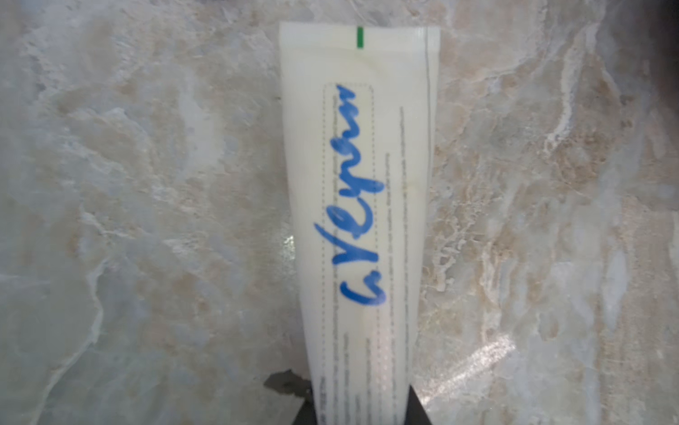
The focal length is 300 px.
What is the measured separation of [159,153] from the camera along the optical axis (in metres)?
0.129

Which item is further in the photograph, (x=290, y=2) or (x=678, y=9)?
(x=678, y=9)

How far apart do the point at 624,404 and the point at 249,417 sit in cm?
16.3

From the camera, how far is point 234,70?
0.456 ft

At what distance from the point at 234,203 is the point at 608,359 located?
0.179m

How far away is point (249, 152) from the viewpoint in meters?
0.133

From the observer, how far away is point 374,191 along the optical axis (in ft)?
0.278

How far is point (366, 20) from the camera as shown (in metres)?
0.151

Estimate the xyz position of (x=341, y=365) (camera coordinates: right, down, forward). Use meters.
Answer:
(0.001, 0.036, 0.076)

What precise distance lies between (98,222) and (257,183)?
5.8cm

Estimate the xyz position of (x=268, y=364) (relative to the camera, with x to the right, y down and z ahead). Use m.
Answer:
(-0.026, 0.054, 0.117)

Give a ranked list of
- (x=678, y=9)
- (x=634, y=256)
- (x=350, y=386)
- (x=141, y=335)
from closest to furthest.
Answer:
(x=350, y=386), (x=141, y=335), (x=634, y=256), (x=678, y=9)

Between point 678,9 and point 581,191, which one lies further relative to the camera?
point 678,9

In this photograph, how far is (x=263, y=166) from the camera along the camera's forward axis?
5.19 inches

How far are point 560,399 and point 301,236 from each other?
0.133 meters

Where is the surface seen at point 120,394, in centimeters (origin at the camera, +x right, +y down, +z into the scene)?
(-7.6, 5.9, 11.1)

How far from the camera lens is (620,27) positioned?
168mm

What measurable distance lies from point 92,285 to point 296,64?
4.09 inches

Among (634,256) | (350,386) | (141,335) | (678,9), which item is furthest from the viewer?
(678,9)

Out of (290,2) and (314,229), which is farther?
(290,2)

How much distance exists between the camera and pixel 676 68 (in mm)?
167

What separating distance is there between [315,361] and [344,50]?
0.082 meters

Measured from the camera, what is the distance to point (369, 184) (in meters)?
0.085
